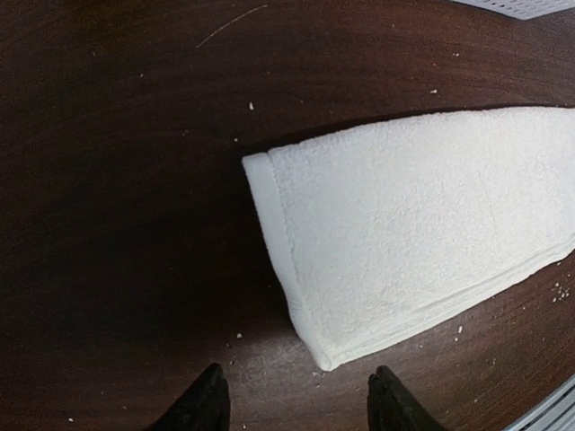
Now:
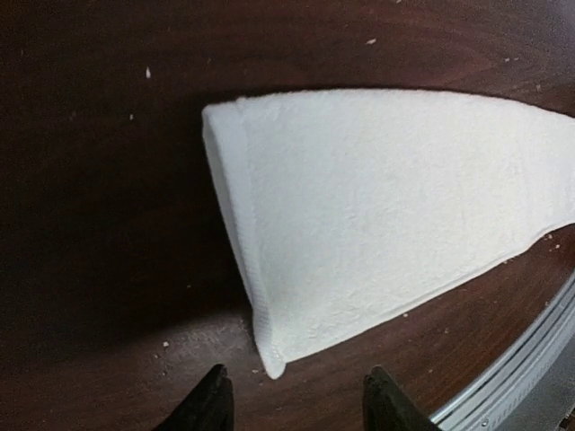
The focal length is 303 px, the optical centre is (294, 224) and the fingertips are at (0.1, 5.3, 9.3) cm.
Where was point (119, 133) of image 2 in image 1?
[224, 151]
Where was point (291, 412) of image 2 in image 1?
[341, 420]
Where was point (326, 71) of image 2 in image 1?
[393, 111]
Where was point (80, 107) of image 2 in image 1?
[192, 126]
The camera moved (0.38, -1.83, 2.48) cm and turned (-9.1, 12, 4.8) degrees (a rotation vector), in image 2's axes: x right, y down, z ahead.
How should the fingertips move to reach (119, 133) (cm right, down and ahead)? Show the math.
Match in image 1: (224, 151)
Lens distortion: too large to triangulate
Depth ~ 11.3 cm
Right of the camera ~ -7.6 cm
Down from the camera ~ -4.0 cm
From the fingertips = (right, down, depth) - fingertips = (-7.6, -4.0, 11.3) - (0.1, 5.3, 9.3) = (-7.7, -9.3, 2.0) cm
Is that point where the fingertips would close? no
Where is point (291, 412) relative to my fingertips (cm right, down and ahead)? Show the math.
Match in image 1: (341, 420)
Lens distortion: large, but it mostly cancels out here
Corrected for the turn = (341, 420) rotated by (9.1, -12, -4.8) degrees = (289, 354)
Disparity in y = 354 - 412 = -58 px
Pixels from centre = 354 - 224 = 130 px
Depth = (focal length * move down - pixels from centre * move ahead) / disparity = (303 * (-1.83) - 130 * 2.48) / (-58) = (-554.49 - 322.4) / (-58) = -876.89 / (-58) = 15.1 cm
Right of the camera ~ -0.2 cm
Down from the camera ~ 10.8 cm
From the fingertips = (right, down, depth) - fingertips = (-0.2, 10.8, 15.1) - (0.1, 5.3, 9.3) = (-0.3, 5.5, 5.8) cm
Is that point where the fingertips would close? no
